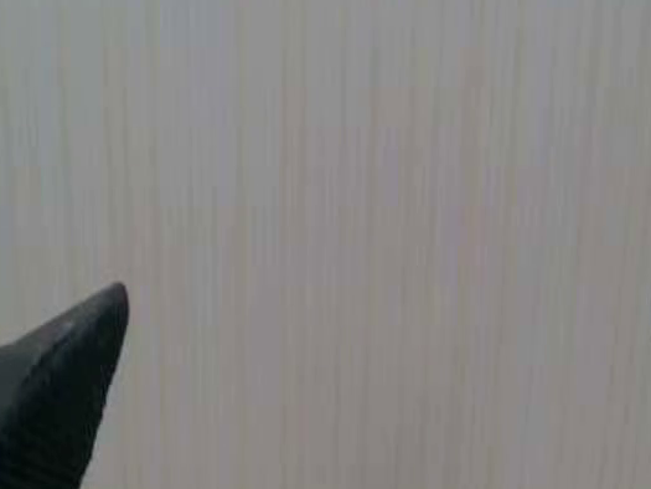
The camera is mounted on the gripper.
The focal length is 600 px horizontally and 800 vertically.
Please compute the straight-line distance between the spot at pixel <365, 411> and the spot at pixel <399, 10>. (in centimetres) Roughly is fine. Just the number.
31
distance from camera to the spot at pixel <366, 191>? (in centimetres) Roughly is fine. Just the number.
62
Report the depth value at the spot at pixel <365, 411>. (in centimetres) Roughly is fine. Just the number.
66
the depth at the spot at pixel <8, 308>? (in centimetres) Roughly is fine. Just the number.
68
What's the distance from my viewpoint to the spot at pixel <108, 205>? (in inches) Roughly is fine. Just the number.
25
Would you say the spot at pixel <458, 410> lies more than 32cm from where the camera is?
Yep.
